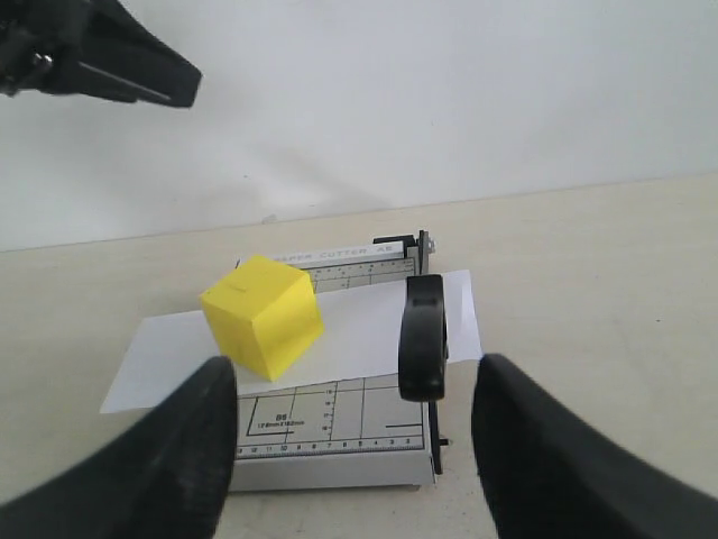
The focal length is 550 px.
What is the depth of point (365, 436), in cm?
35.5
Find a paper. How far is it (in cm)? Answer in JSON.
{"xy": [357, 347], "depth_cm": 42.3}
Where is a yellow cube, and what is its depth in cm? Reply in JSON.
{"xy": [263, 314], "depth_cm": 38.3}
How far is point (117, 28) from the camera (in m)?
0.270
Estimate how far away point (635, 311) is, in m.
0.451
